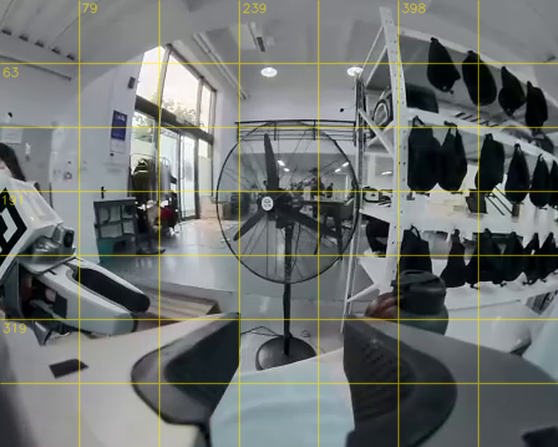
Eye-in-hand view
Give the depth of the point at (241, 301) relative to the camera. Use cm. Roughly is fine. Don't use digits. One hundred fifty-six centimetres
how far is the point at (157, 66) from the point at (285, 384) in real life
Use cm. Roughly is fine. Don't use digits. Five hundred fifty centimetres
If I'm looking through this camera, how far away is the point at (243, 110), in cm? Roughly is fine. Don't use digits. Five hundred ninety centimetres
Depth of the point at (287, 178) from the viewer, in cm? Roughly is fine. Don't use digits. Eighty-eight centimetres
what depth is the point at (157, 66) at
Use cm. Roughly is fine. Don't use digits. Three hundred eight centimetres
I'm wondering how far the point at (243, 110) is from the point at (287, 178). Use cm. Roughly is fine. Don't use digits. Six hundred thirty-seven centimetres
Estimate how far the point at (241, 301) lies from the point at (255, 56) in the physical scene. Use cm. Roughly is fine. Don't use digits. Five hundred eighty-one centimetres
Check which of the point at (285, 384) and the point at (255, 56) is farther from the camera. The point at (255, 56)
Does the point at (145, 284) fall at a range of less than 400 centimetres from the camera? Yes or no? Yes
